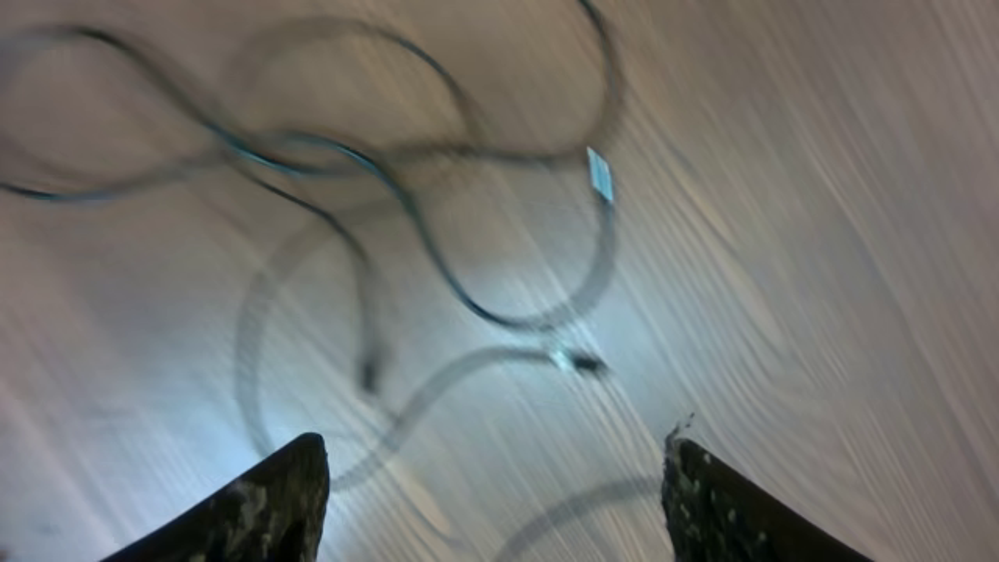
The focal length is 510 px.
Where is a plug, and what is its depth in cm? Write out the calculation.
Location: (584, 362)
Edges: (548, 354), (606, 370)
Size in pixels = sqrt((606 - 548)**2 + (370 - 354)**2) = 60 px
Actual size ~ 4.5 cm
Distance from the camera = focal length * actual size / size in pixels = 510 * 4.5 / 60 = 38.2 cm
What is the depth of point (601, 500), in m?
0.381
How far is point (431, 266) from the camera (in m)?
0.353
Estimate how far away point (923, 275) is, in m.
0.384
